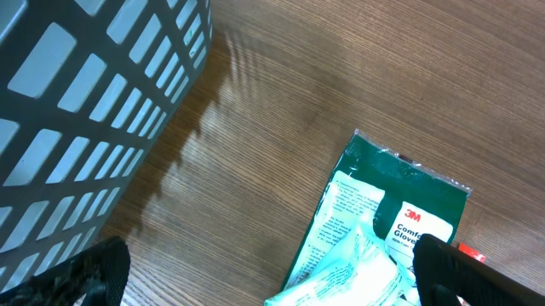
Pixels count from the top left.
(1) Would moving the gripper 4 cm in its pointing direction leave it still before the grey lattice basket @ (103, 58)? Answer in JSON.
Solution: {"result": true}
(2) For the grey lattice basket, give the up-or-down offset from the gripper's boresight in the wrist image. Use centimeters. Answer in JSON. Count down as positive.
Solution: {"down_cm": -5.7}
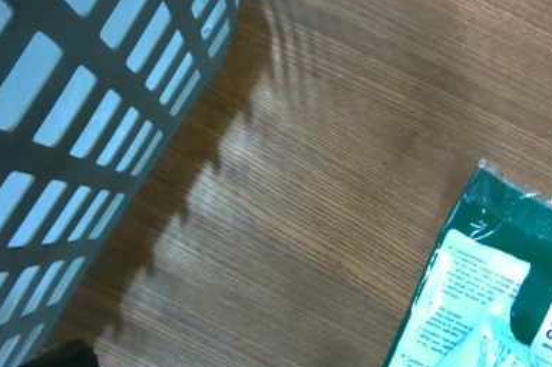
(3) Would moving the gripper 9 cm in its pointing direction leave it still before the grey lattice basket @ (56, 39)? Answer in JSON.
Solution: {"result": false}
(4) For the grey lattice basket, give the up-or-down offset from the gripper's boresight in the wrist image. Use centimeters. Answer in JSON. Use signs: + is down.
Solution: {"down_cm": -5.7}
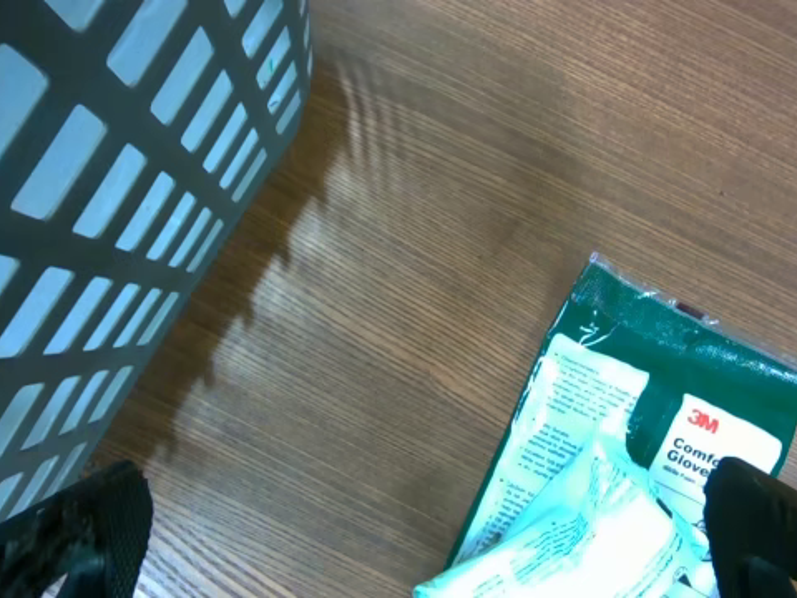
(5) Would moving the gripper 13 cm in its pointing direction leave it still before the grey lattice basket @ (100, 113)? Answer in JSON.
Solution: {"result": false}
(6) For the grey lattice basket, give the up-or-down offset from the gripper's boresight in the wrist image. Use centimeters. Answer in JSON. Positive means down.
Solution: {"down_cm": -5.7}
